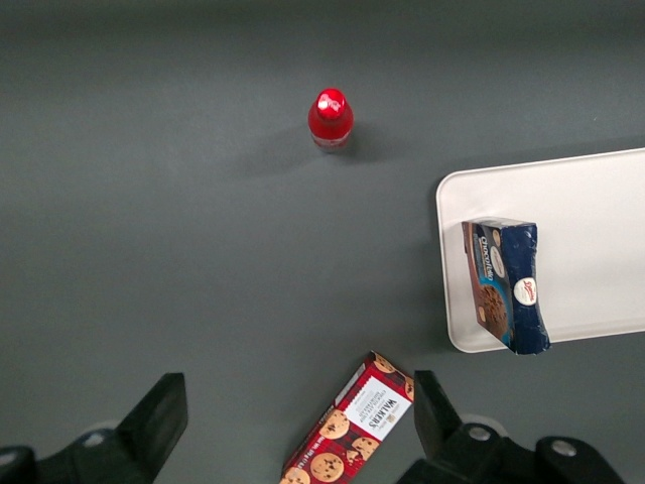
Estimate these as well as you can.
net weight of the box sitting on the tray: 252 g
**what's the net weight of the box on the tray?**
the box on the tray has a net weight of 252 g.

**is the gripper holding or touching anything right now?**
it doesn't look like it's holding anything, as the jaws are wide open with a box lying between them.

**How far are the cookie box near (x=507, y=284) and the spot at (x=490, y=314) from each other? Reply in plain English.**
The cookie box near (x=507, y=284) and the spot at (x=490, y=314) sit about 9.5 cm from each other.

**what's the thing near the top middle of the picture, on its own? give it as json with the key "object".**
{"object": "small bottle-shaped item with a rounded top"}

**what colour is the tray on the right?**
white

